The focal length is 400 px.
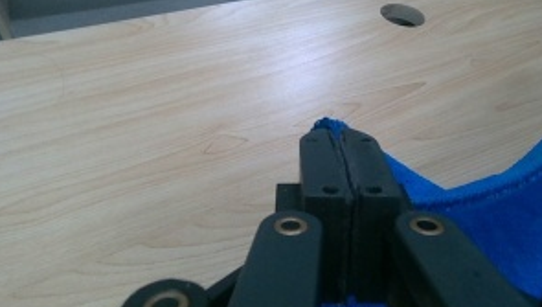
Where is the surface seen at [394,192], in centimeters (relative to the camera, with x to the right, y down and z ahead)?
(2.6, 0.8, 8.3)

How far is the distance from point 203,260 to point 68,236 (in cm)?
7.6

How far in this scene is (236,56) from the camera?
35.0 cm

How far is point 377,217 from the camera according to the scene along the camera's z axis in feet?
0.27

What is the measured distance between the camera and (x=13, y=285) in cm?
20.8

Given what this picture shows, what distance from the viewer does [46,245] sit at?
8.78 inches

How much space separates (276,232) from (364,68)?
0.30 meters

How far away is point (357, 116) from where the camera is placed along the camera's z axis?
1.012 feet

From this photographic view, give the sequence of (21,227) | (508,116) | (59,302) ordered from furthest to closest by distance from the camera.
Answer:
(508,116), (21,227), (59,302)

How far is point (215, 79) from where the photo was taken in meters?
0.33

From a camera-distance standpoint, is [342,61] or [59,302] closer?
[59,302]

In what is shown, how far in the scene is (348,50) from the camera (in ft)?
1.21

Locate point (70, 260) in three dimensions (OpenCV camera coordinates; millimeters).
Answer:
(-105, 56, 218)

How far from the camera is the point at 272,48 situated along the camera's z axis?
1.190 feet

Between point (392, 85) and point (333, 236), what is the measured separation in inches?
10.99

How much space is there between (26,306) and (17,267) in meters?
0.02

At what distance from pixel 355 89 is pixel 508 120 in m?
0.13

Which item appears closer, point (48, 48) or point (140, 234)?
point (140, 234)

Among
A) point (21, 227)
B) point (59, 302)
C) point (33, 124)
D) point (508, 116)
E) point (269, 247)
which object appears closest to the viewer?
point (269, 247)

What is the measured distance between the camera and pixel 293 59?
35.3 cm

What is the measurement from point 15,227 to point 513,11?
525 millimetres

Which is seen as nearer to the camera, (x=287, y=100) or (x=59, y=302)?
(x=59, y=302)

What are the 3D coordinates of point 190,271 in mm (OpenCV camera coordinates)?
(-43, 63, 217)
